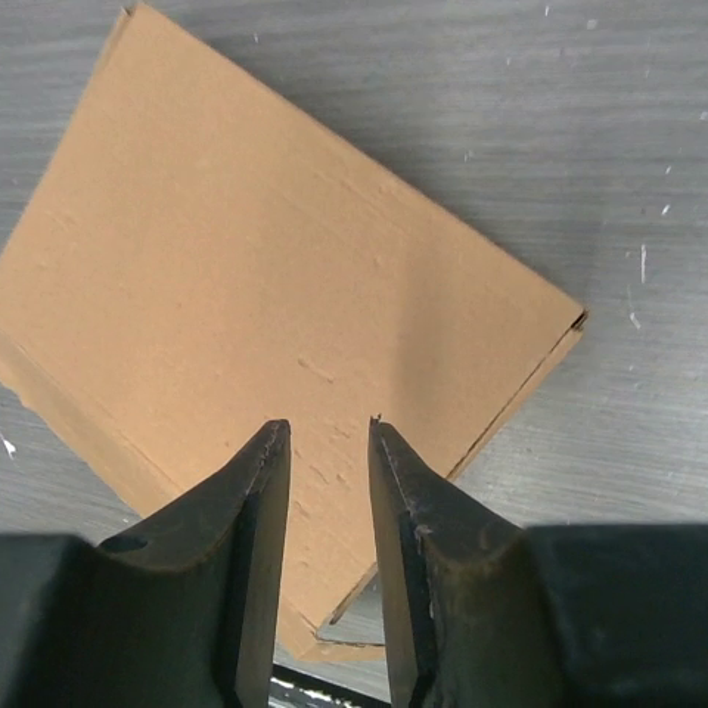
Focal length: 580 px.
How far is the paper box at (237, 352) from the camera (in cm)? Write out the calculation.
True size: about 20.6 cm
Edges: (132, 504), (371, 160)
Apparent size = sqrt((371 - 132)^2 + (504 - 160)^2) = 419 px
Distance from the camera = focal length * true size / apparent size = 580 * 20.6 / 419 = 28.5 cm
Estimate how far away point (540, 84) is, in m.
0.270
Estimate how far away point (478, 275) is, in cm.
23.1
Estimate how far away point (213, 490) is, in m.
0.098
